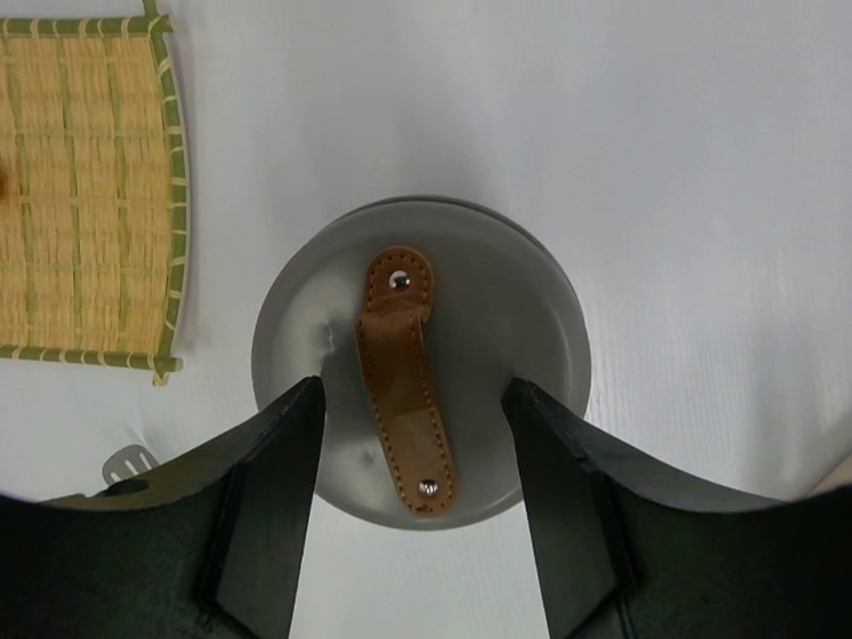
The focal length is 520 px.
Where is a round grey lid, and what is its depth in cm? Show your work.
Pixel: (507, 318)
Edges: (288, 265), (509, 427)
Apparent size = √((509 − 288)² + (427 − 265)²) = 274 px
Physical size ≈ 8.2 cm
Depth = focal length × physical size / apparent size = 520 × 8.2 / 274 = 15.6 cm
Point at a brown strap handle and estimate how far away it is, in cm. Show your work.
Pixel: (397, 292)
Edges: (388, 248), (419, 513)
Apparent size = √((419 − 388)² + (513 − 248)²) = 267 px
Physical size ≈ 8.0 cm
Depth = focal length × physical size / apparent size = 520 × 8.0 / 267 = 15.6 cm
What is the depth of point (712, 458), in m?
0.317
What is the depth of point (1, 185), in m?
0.331
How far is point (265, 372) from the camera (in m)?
0.161
